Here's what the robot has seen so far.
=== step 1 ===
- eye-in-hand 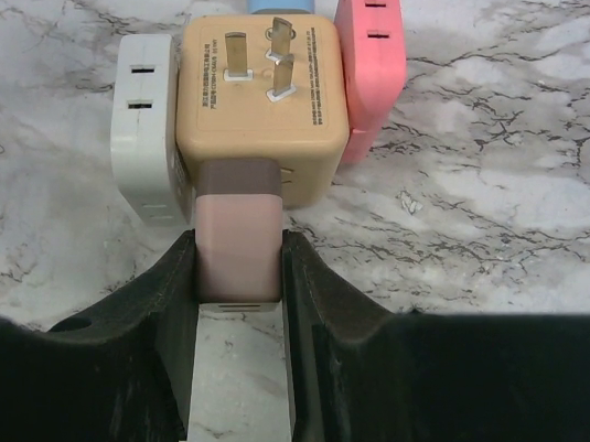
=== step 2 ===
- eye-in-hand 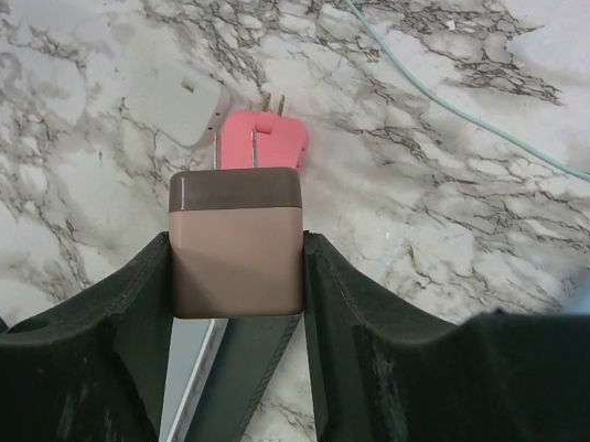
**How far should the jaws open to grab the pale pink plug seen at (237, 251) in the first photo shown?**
2.6 centimeters

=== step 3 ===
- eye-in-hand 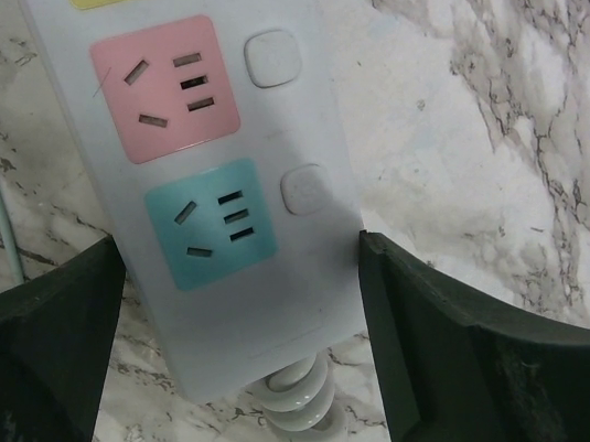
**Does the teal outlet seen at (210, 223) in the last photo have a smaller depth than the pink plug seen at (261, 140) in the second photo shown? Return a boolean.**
true

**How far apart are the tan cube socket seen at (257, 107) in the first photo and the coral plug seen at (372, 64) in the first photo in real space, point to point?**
3.8 centimeters

